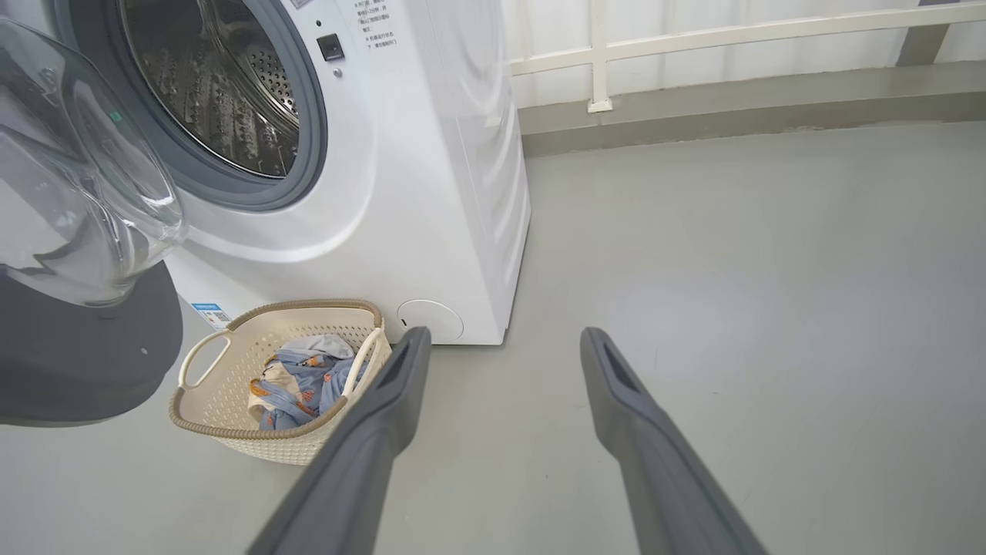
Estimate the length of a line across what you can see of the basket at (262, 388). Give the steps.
Actual span ≈ 22.9 cm
Edges: (222, 441), (332, 299)
Span in the image = √((332 − 222)² + (441 − 299)²) = 180 px
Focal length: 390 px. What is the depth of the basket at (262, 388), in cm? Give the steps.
Distance from the camera = focal length × actual span ÷ span in the image = 390 × 22.9 ÷ 180 = 49.6 cm
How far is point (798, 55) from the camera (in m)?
1.061
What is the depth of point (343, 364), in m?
0.543
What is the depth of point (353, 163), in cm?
43.7
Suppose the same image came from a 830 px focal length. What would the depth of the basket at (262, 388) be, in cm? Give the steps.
Distance from the camera = focal length × actual span ÷ span in the image = 830 × 22.9 ÷ 180 = 105.6 cm
